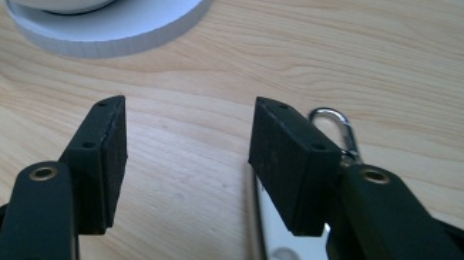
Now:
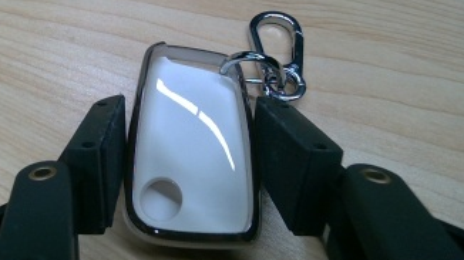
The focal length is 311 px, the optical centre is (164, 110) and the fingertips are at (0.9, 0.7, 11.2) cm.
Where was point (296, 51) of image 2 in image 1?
[350, 140]
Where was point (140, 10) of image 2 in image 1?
[215, 104]
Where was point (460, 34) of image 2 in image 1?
out of view
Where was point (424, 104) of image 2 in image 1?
[453, 184]
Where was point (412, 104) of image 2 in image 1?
[442, 184]
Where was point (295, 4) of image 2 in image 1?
[336, 99]
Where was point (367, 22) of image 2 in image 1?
[397, 113]
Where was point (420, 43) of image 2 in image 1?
[443, 132]
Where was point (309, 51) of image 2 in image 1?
[354, 139]
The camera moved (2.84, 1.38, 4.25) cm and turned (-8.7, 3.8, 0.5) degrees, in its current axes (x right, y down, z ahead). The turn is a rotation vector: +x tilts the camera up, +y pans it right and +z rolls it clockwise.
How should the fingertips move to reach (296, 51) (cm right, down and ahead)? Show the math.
Same point in image 1: (350, 140)
Lens distortion: small
Without the rotation = (350, 140) rotated by (8.7, -3.8, -0.5) degrees = (323, 91)
Shift in y = 91 - 51 = 40 px
Pixels from centre = 91 - 110 = -19 px
Depth = (focal length * move down - pixels from centre * move ahead) / shift = (311 * 1.38 - (-19) * 4.25) / 40 = (429.18 - (-80.75)) / 40 = 509.93 / 40 = 12.7 cm
Right of the camera = (x - centre x) * depth / focal length = (296 - 164) * 12.7 / 311 = 5.4 cm
Down from the camera = (y - centre y) * depth / focal length = (51 - 110) * 12.7 / 311 = -2.4 cm
From the fingertips = (right, down, depth) - fingertips = (5.4, -2.4, 12.7) - (0.9, 0.7, 11.2) = (4.5, -3.1, 1.5) cm
Between the fingers? no
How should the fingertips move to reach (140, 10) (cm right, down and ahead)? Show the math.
Same point in image 1: (215, 104)
Lens distortion: small
Without the rotation = (215, 104) rotated by (8.7, -3.8, -0.5) degrees = (194, 56)
Shift in x = 194 - 140 = 54 px
Pixels from centre = 194 - 164 = 30 px
Depth = (focal length * move right - pixels from centre * move ahead) / shift = (311 * 2.84 - 30 * 4.25) / 54 = (883.24 - 127.5) / 54 = 755.74 / 54 = 14.0 cm
Right of the camera = (x - centre x) * depth / focal length = (140 - 164) * 14.0 / 311 = -1.1 cm
Down from the camera = (y - centre y) * depth / focal length = (10 - 110) * 14.0 / 311 = -4.5 cm
From the fingertips = (right, down, depth) - fingertips = (-1.1, -4.5, 14.0) - (0.9, 0.7, 11.2) = (-2.0, -5.2, 2.8) cm
Between the fingers? no
